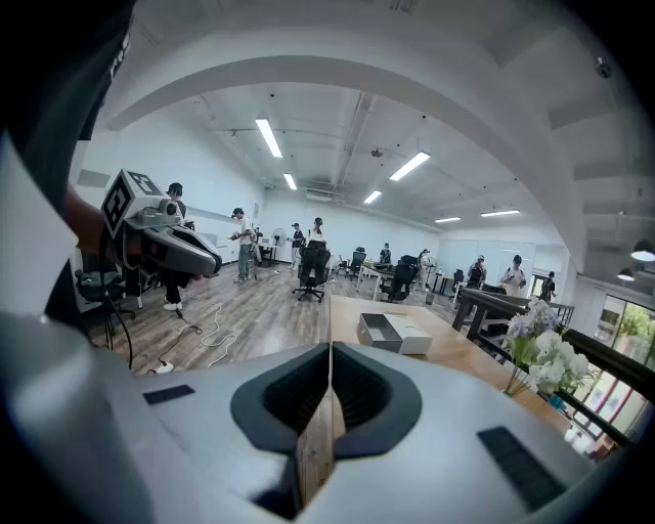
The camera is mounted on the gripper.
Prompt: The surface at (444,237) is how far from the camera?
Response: Around 5.694 m.

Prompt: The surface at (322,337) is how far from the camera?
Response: Around 1.844 m.

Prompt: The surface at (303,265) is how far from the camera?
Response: Around 2.797 m.

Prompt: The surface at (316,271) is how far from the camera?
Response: Around 2.784 m.

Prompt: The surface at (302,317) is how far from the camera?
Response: Around 2.238 m.

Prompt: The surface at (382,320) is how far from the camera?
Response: Around 0.752 m.

